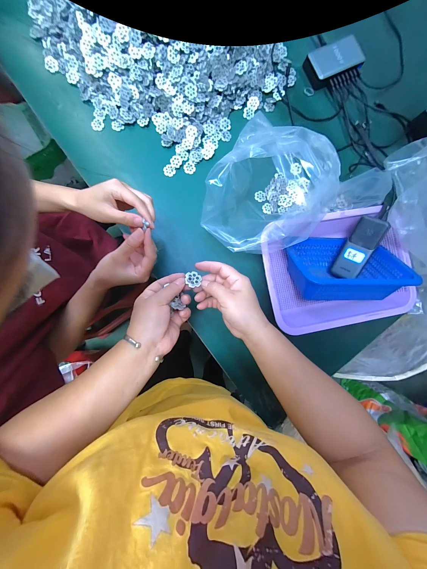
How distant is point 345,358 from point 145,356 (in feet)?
1.58

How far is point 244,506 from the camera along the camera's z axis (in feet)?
0.50

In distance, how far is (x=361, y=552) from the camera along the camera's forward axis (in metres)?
0.14

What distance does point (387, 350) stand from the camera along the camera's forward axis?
77.3 cm

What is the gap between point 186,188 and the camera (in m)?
0.50

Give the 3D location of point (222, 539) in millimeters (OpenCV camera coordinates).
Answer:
(5, 155, 135)

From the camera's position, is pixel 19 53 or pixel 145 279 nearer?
pixel 145 279

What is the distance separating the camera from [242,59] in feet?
1.55

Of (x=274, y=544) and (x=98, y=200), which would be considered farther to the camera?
(x=98, y=200)

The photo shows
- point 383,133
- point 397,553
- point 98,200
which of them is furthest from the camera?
point 383,133

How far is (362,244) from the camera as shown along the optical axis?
0.44m

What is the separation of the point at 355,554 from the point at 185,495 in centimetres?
11.6

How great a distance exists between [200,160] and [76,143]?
262 millimetres

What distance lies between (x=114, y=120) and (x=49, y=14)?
0.714 feet

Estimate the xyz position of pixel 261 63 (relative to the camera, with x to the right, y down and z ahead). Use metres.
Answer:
(0.106, -0.493, 0.496)

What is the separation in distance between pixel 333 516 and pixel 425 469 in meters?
1.10

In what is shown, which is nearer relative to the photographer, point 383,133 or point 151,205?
point 151,205

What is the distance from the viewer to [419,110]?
0.55 meters

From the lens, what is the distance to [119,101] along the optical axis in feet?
1.55

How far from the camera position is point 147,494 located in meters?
0.14

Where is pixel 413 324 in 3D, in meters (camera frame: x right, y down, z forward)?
(0.645, 0.128, 0.716)

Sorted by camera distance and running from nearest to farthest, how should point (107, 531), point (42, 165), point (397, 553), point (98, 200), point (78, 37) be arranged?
point (107, 531) → point (397, 553) → point (98, 200) → point (78, 37) → point (42, 165)

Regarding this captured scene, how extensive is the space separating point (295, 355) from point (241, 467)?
146 millimetres
